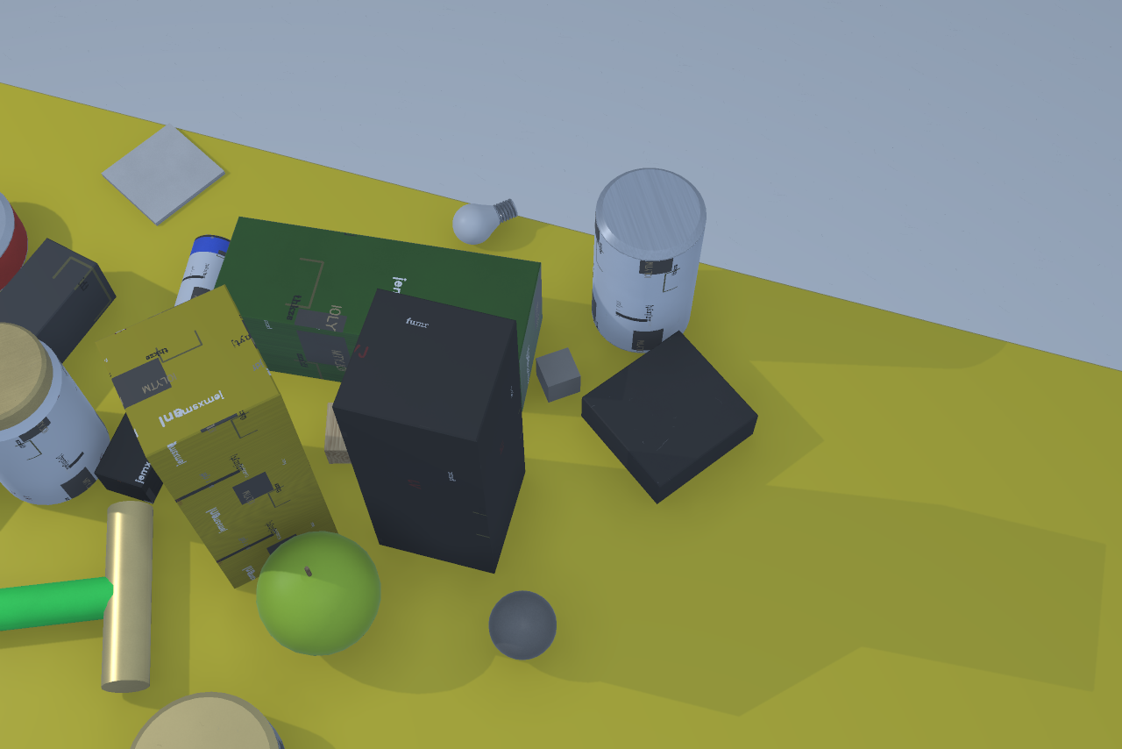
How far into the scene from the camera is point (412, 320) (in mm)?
678

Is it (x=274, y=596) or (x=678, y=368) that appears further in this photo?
(x=678, y=368)

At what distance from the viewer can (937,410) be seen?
87.0cm

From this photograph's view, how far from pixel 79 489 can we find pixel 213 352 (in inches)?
8.83

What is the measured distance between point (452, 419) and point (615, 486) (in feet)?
0.71

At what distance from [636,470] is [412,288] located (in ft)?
0.59

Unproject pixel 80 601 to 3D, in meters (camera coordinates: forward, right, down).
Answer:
(0.786, -0.281, 0.132)

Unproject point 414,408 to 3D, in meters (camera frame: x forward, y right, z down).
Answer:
(0.655, -0.072, 0.016)

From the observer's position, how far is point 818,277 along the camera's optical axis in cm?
201.4

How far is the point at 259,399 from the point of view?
2.146 feet

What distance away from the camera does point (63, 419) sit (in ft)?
2.55

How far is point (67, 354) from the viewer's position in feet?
2.91

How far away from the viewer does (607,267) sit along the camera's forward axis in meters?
0.81

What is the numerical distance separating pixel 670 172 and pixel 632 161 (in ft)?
4.33

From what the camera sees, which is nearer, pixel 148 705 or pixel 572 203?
pixel 148 705

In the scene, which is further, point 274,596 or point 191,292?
point 191,292

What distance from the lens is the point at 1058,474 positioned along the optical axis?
2.788 feet
